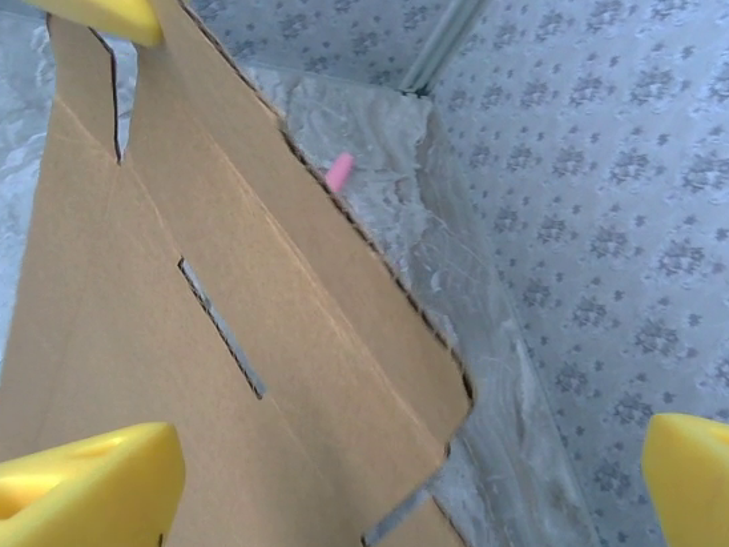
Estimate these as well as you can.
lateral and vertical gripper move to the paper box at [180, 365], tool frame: 8.4 centimetres left; 4.9 centimetres down
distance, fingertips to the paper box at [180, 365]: 12.8 centimetres
